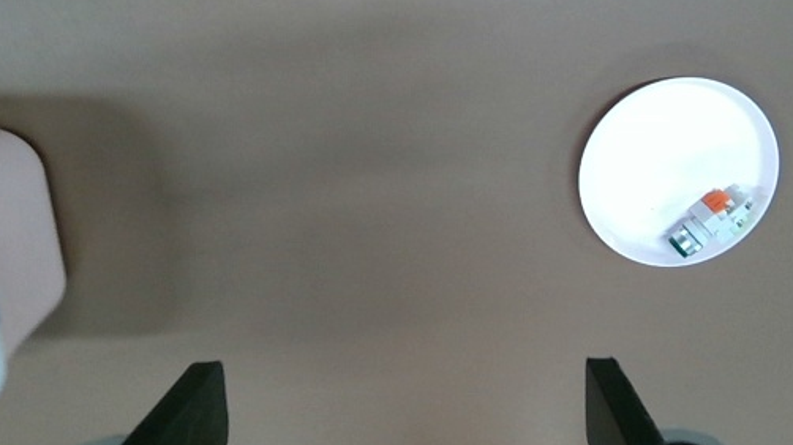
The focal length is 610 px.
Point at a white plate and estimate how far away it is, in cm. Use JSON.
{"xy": [686, 138], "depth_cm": 57.1}
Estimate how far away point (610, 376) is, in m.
0.135
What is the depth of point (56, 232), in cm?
58.5
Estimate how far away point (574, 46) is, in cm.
55.2
